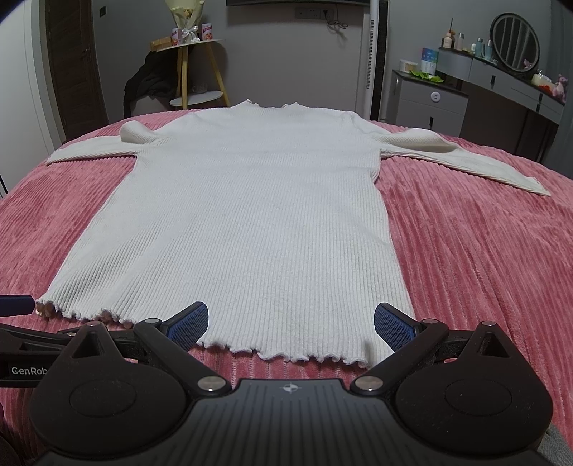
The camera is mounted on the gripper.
farther-by pixel (x=398, y=235) vs pixel (x=186, y=372) ... 8 inches
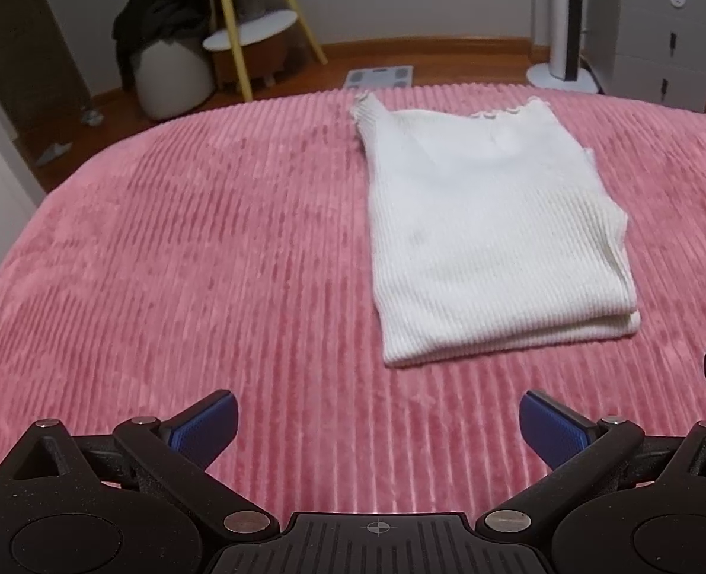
farther-by pixel (x=122, y=143) vs pixel (x=542, y=379) ... 13 inches
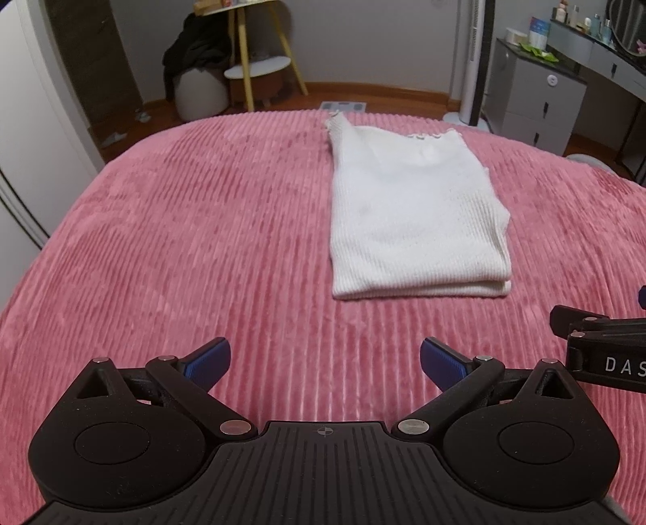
farther-by pixel (x=406, y=99) vs pixel (x=437, y=297) ... 51 inches
